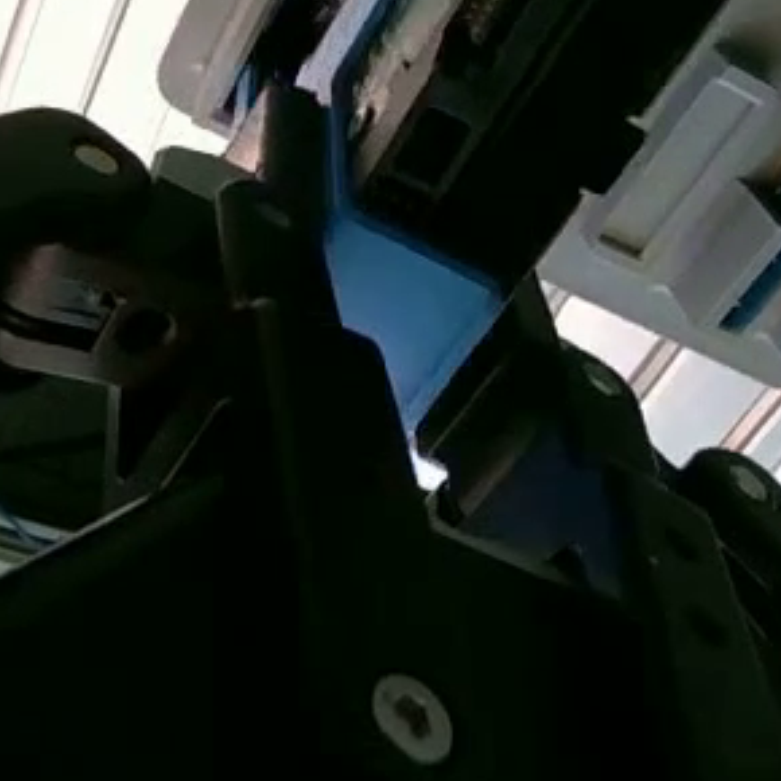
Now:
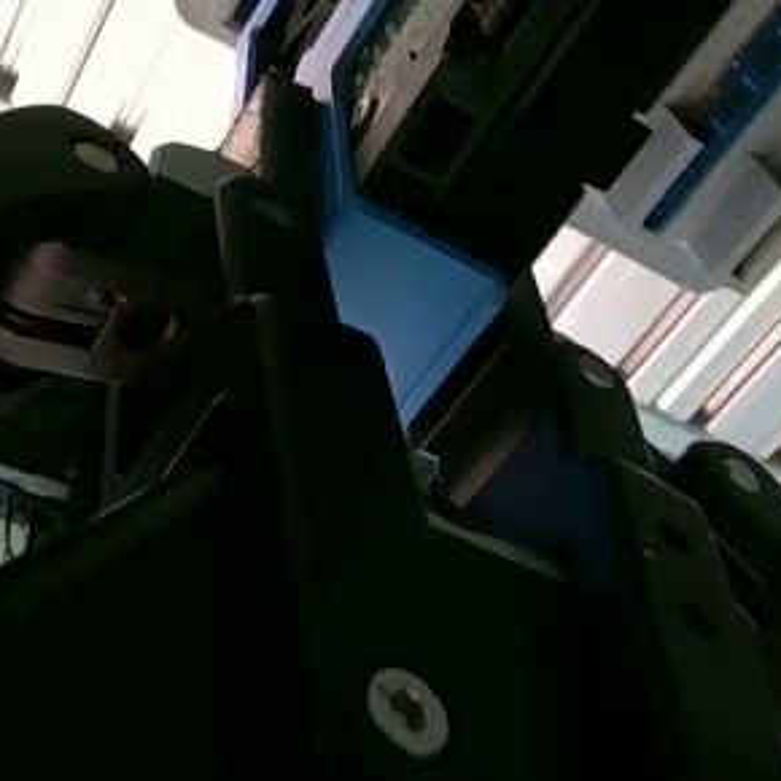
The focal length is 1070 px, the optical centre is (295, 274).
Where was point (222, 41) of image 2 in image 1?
[211, 131]
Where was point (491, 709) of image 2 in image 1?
on the gripper
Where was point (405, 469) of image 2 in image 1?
on the gripper
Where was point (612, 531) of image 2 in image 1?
on the gripper
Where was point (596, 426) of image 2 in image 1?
on the gripper
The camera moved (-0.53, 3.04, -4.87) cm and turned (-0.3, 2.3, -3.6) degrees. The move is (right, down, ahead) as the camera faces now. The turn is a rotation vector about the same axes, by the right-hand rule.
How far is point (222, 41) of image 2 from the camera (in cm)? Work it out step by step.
Same point in image 1: (211, 131)
Lens distortion: small
Corrected for the turn = (211, 131) rotated by (0.3, -2.3, 3.6) degrees = (177, 118)
Shift in y = 118 - 41 = 77 px
Pixels from centre = 118 - 274 = -156 px
Depth = (focal length × move down - pixels from centre × move ahead) / shift = (1070 × 3.04 - (-156) × (-4.87)) / 77 = (3252.8 - 759.72) / 77 = 2493.08 / 77 = 32.4 cm
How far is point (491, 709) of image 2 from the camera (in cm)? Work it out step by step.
Same point in image 1: it moves with the camera, so can't triangulate
Depth by eye ≈ 7.1 cm
